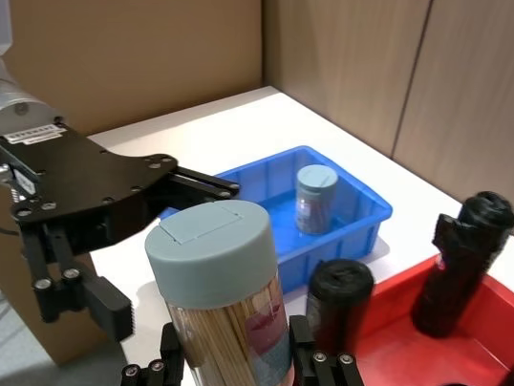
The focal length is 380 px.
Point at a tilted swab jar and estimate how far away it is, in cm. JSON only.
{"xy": [220, 302], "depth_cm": 12.3}
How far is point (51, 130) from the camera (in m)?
0.228
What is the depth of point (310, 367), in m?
0.138
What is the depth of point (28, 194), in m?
0.204
